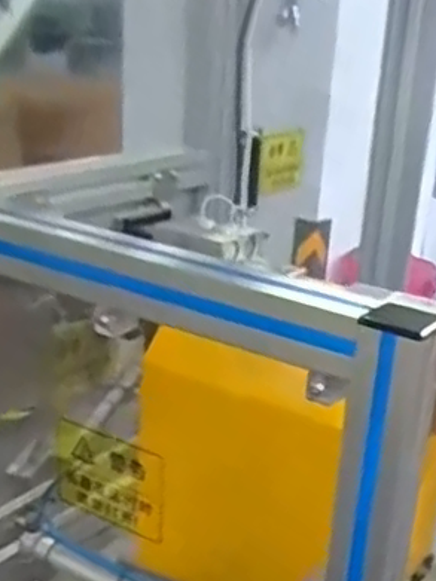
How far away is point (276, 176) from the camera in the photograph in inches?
46.53

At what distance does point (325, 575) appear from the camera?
55.2cm

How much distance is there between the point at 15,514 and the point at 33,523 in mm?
22

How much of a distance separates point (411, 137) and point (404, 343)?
1005 mm

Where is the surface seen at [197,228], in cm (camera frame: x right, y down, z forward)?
(-1.9, -5.7, 84.1)

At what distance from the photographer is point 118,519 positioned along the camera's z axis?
65.4cm

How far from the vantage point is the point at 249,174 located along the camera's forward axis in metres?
1.068

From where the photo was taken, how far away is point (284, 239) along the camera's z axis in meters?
2.581

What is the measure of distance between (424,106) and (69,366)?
77.3cm

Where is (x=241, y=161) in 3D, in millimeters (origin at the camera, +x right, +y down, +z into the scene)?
(29, -149, 1046)

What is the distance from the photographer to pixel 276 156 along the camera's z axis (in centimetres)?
117.3

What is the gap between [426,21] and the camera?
1.381 m

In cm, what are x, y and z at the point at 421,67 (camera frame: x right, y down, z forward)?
(32.2, -34.8, 140.5)

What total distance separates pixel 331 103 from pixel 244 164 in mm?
1494

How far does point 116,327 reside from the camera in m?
0.622

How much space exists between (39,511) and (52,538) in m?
0.031

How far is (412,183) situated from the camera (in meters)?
1.438

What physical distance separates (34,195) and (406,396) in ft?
1.347
